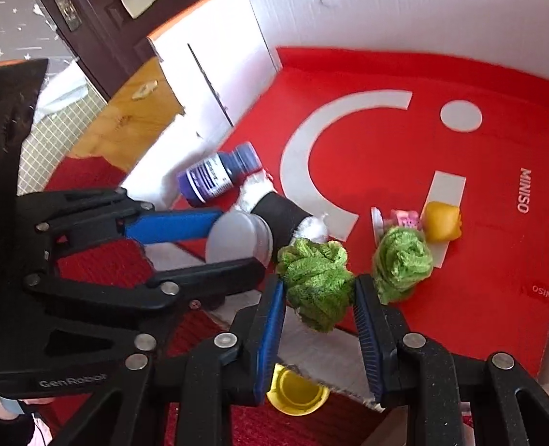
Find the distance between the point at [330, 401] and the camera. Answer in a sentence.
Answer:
The distance between the lens and the point at [330, 401] is 12.8 centimeters.
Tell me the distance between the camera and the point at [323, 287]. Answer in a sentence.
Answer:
The point at [323, 287] lies at roughly 10.6 centimeters from the camera.
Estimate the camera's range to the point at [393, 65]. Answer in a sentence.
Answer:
The point at [393, 65] sits 20.7 centimeters from the camera.
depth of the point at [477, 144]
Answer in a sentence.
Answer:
Seen from the camera, the point at [477, 144] lies at a depth of 16.1 centimeters.
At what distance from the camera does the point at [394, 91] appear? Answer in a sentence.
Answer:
As far as I can tell, the point at [394, 91] is 21.1 centimeters from the camera.
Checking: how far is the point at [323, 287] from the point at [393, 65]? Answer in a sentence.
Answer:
A straight line from the point at [323, 287] to the point at [393, 65] would be 20.0 centimeters long.
